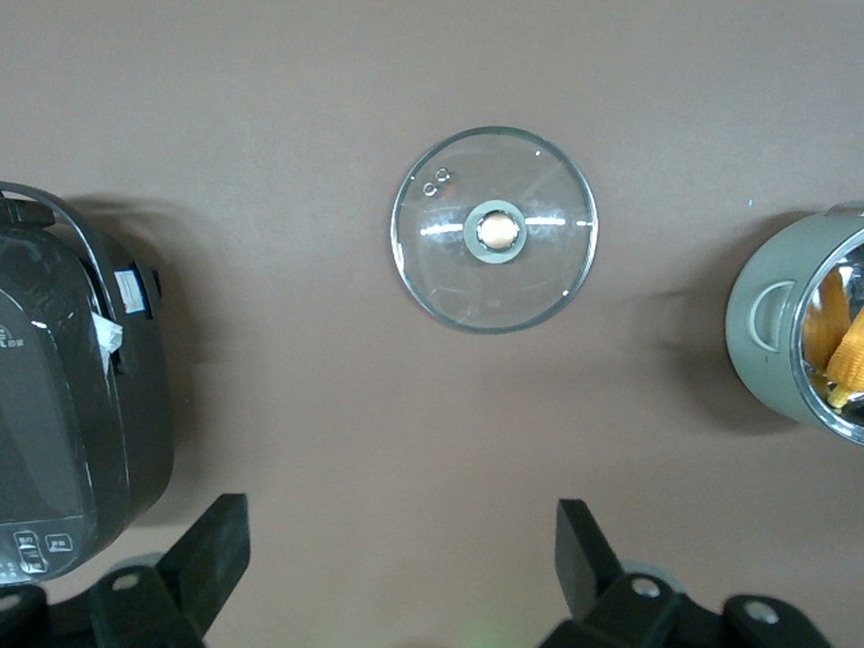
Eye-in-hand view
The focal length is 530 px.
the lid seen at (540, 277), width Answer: 9.6 in.
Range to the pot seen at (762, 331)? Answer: 21.3 in.
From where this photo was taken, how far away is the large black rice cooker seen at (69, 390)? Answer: 18.0 in.
